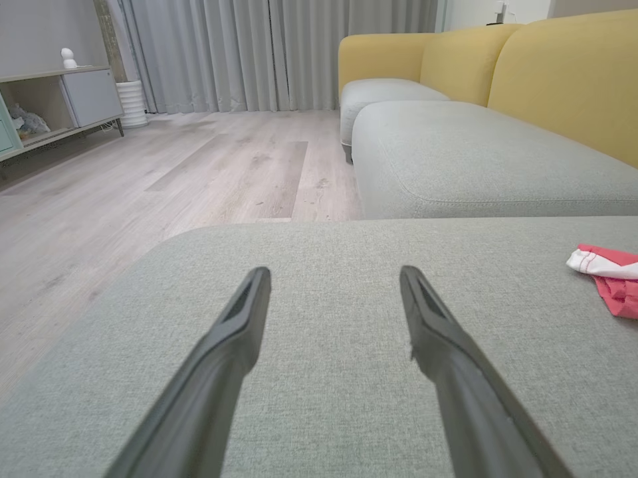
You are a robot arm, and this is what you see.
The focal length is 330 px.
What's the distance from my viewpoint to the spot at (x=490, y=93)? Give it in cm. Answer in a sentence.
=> Seen from the camera, the spot at (x=490, y=93) lies at a depth of 143.8 centimetres.
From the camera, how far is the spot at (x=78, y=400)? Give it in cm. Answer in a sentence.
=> The spot at (x=78, y=400) sits 20.9 centimetres from the camera.
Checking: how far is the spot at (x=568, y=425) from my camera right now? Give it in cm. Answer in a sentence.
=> The camera is separated from the spot at (x=568, y=425) by 16.7 centimetres.
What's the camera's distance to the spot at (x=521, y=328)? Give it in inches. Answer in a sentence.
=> The camera is separated from the spot at (x=521, y=328) by 9.0 inches.
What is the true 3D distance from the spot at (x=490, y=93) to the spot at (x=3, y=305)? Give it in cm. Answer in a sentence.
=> The straight-line distance between the spot at (x=490, y=93) and the spot at (x=3, y=305) is 191.3 centimetres.
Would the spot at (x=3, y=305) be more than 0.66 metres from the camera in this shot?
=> Yes.
